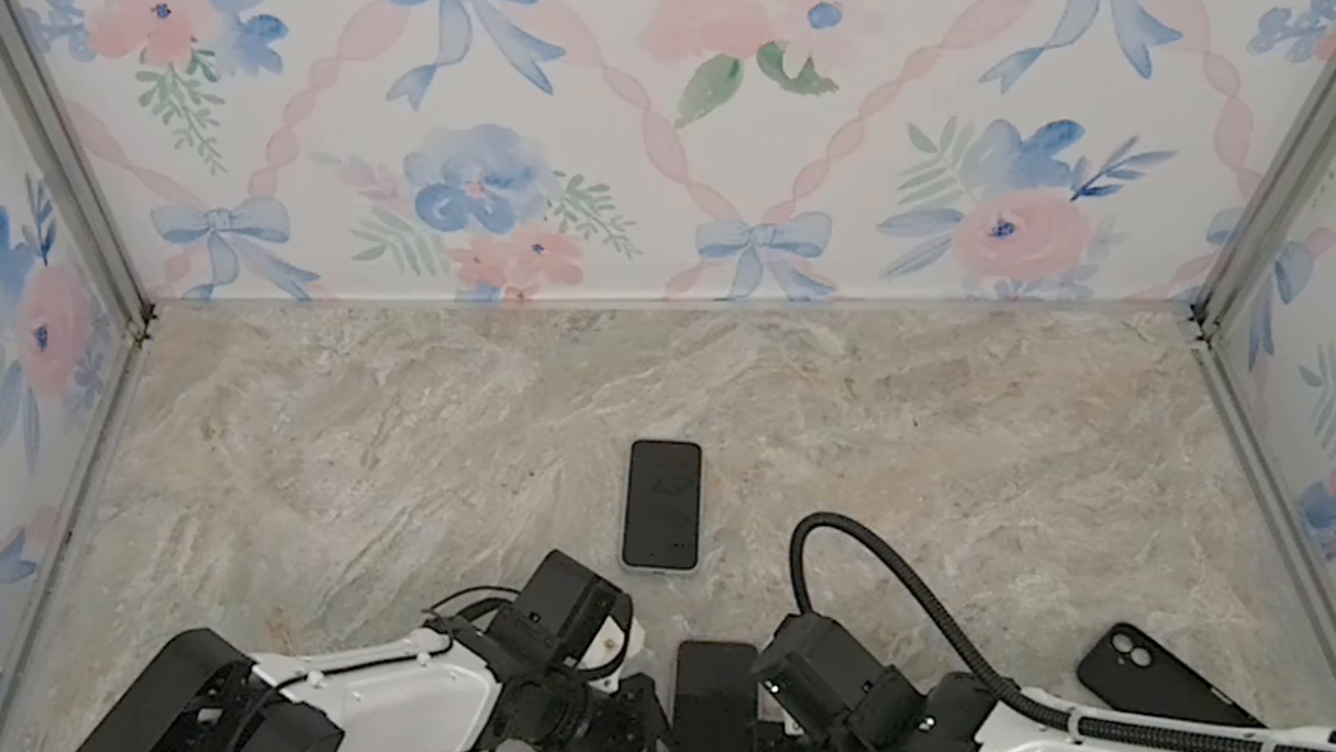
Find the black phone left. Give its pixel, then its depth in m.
(662, 484), 1.077 m
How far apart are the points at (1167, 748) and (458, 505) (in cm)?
67.8
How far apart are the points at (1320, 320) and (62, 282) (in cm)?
124.2
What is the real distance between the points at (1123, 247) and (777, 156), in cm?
40.1
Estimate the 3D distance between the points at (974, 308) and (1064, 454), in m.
0.21
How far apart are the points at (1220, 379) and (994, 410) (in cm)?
27.7
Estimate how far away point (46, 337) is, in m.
1.10
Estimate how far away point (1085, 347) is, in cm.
120.8
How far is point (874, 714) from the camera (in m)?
0.69
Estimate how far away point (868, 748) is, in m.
0.69
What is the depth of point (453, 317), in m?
1.23
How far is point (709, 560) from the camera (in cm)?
103.8
